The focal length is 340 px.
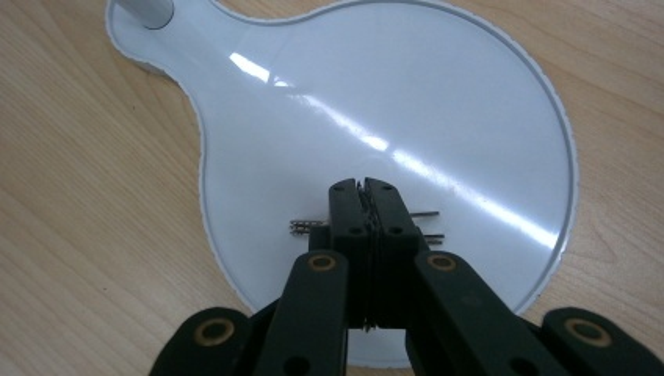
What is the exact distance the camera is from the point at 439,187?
0.497ft

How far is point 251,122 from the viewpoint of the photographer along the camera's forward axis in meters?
0.168

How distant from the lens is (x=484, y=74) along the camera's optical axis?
151 millimetres

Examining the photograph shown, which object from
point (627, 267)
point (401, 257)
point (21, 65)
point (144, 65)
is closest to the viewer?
point (401, 257)

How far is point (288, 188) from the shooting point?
162mm

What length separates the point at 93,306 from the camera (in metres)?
0.187

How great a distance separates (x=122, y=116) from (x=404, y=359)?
195 millimetres

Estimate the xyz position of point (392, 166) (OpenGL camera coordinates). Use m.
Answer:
(0.028, 0.010, -0.156)

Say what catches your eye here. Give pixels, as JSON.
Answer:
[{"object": "thin dark metal hairpin", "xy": [309, 227]}]

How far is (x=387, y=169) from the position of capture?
0.156 metres

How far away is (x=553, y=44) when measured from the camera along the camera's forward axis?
157 mm

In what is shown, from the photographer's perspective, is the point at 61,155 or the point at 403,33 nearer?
the point at 403,33

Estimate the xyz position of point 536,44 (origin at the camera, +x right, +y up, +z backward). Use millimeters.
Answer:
(96, 68, -158)

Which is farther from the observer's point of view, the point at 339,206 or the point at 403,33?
the point at 403,33

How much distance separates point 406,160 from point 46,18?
9.21 inches

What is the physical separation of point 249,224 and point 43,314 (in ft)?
0.460

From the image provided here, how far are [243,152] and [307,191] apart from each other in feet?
0.124

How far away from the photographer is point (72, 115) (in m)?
0.199
